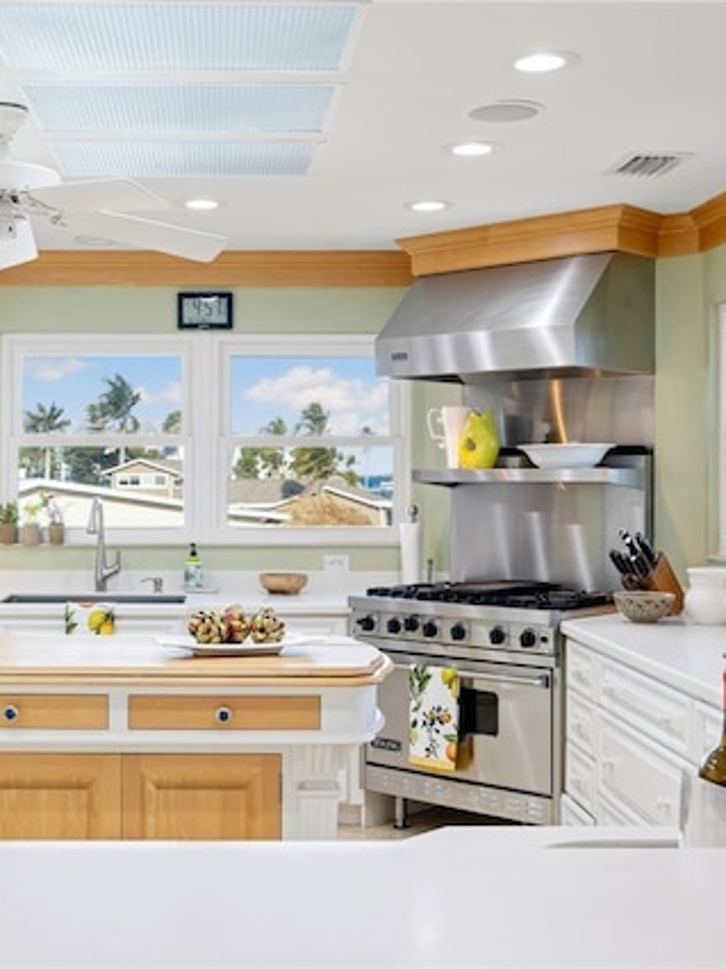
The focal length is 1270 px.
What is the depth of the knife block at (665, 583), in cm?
467.6
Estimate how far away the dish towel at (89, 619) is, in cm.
425.4
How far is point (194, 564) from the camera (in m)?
5.871
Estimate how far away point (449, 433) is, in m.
5.465
